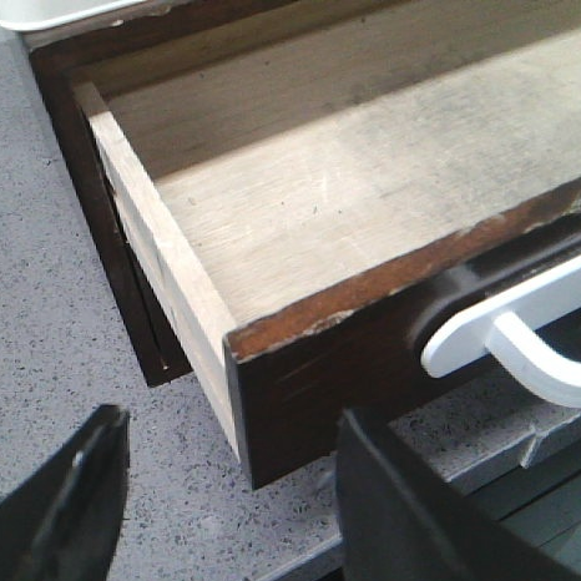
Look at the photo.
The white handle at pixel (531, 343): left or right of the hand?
right

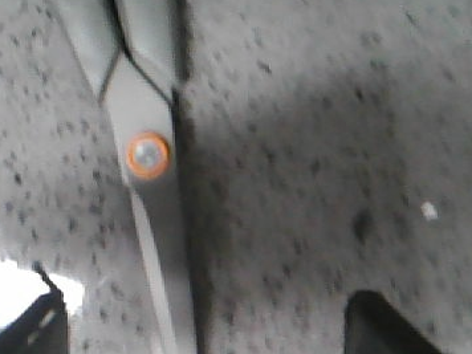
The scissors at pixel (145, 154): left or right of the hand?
left

